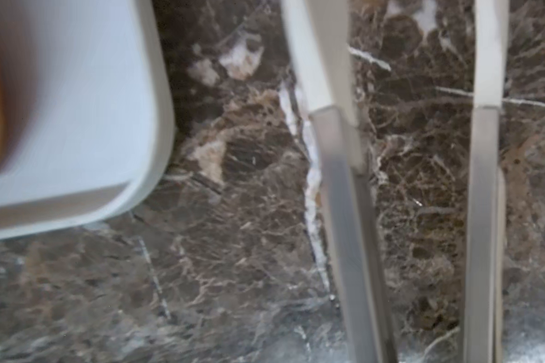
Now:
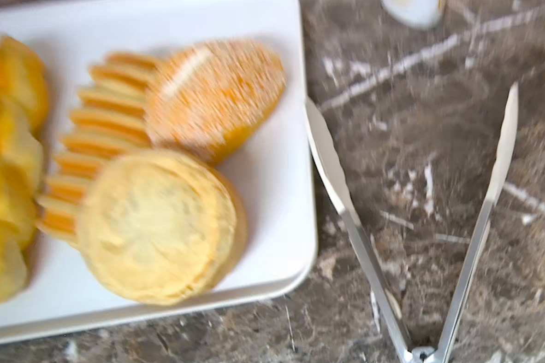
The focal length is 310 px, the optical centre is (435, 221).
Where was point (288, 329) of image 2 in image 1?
[153, 281]
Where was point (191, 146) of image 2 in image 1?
out of view
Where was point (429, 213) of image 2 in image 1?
[425, 33]
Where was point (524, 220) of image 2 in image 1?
out of view
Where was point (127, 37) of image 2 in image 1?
out of view
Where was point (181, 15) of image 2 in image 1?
out of view
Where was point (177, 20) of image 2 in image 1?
out of view
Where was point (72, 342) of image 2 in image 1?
out of view
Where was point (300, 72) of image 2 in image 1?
out of view
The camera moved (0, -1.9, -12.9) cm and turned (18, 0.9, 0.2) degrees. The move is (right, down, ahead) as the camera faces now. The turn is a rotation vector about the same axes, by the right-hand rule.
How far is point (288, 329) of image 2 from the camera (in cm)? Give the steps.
Same point in image 1: (153, 281)
Lens distortion: small, but non-square pixels can throw off triangulation
Depth by eye ≈ 23.4 cm
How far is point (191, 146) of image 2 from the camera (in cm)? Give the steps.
Same point in image 1: out of view, so can't triangulate
Depth by eye ≈ 22.0 cm
